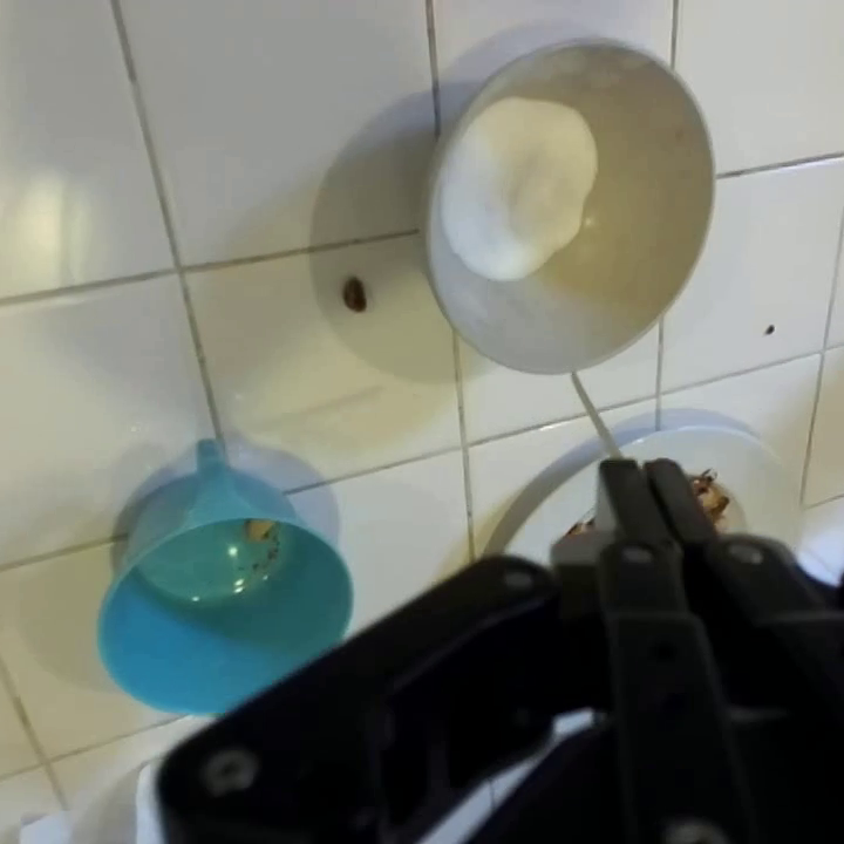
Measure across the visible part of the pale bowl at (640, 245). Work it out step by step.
Physical size ≈ 12.3 cm
Edge pixels: (463, 337), (673, 74)
Size in the image = √((673 − 463)² + (337 − 74)²) = 337 px
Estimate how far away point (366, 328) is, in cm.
37.5
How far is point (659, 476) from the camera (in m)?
0.160
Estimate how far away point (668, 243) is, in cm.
36.1
